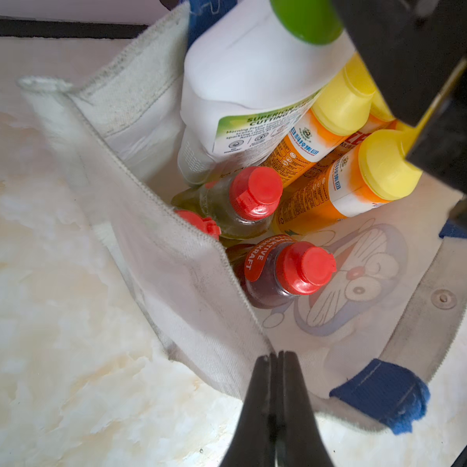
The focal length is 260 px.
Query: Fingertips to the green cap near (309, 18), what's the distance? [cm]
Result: It measures 11.7 centimeters.
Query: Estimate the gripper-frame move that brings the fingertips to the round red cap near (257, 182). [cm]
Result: 0.9 centimeters to the left, 3.6 centimeters up and 9.5 centimeters forward from the fingertips.
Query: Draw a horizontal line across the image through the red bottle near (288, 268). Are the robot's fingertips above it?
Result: No.
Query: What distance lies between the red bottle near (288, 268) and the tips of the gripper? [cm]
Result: About 6.7 centimeters straight-line.
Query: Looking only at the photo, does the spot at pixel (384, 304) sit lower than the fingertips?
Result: No.
